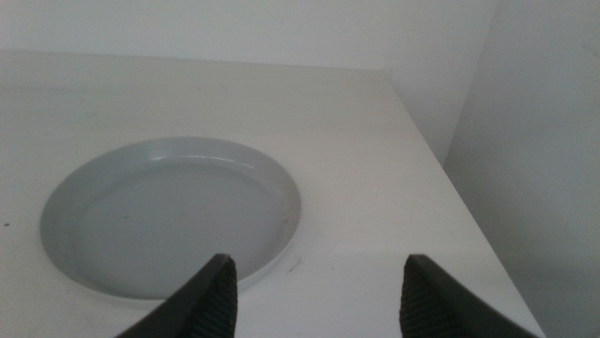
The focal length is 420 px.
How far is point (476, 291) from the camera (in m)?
0.295
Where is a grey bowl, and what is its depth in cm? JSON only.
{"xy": [169, 216], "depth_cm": 33.3}
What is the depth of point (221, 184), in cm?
37.2
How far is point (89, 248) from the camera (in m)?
0.301
